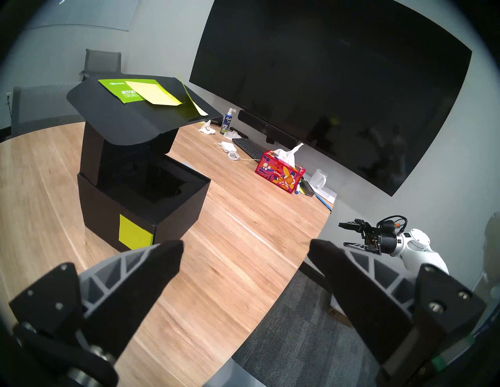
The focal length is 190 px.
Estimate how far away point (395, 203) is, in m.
1.080
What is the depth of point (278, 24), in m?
1.004
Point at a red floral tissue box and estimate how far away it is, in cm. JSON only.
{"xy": [271, 168], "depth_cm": 97.6}
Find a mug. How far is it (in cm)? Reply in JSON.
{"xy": [318, 180], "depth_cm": 115.0}
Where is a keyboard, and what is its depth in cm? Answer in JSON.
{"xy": [245, 144], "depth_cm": 130.1}
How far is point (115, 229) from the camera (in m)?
0.365
